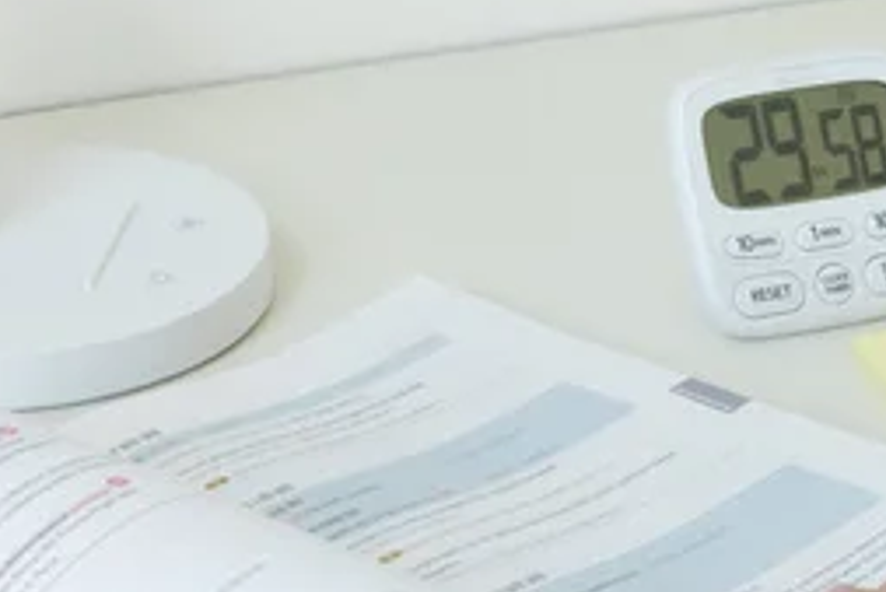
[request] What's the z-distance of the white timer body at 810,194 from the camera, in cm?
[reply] Roughly 110.8 cm from the viewpoint.
